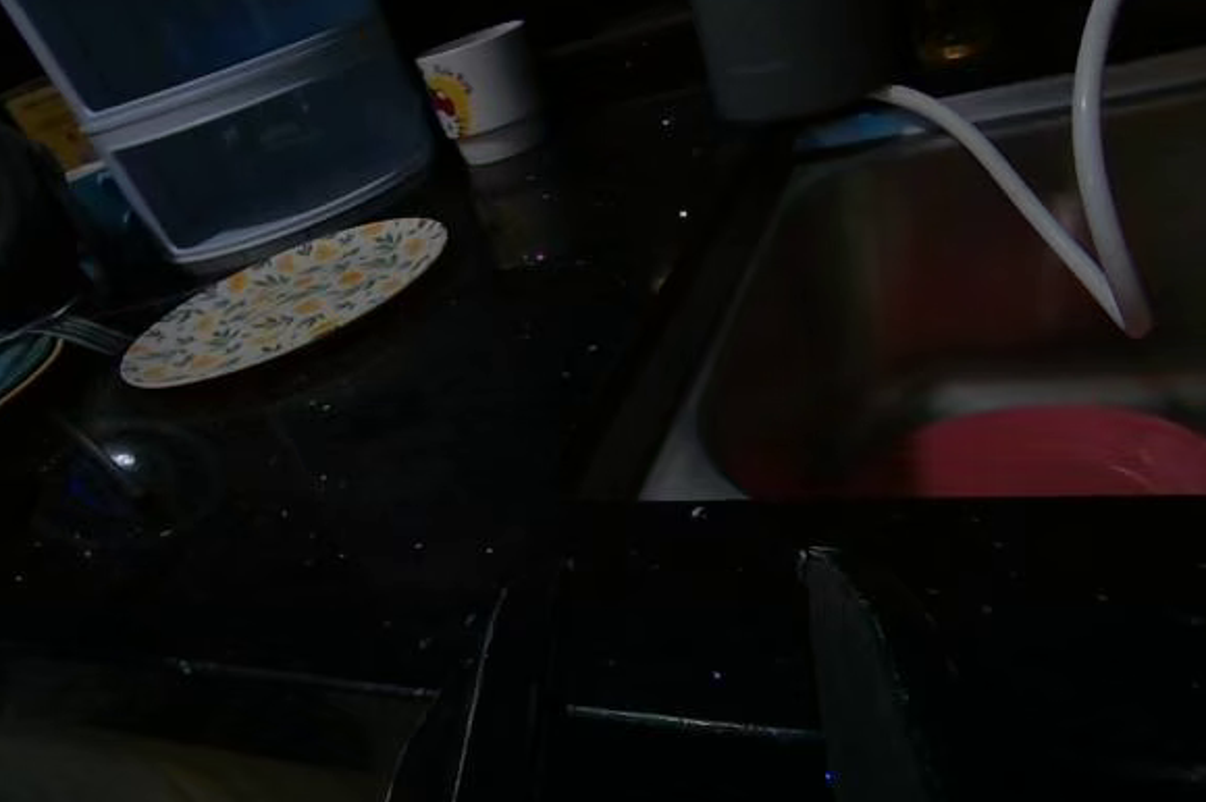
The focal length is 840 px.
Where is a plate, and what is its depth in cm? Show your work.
Location: (267, 310)
Endpoints: (125, 377), (443, 228)
Span in the image = √((443 − 125)² + (377 − 228)²) = 351 px
True span ≈ 19.7 cm
Depth = focal length × true span / span in the image = 840 × 19.7 / 351 = 47.1 cm
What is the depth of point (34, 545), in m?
0.331
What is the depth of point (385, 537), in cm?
26.0
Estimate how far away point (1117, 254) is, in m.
0.348
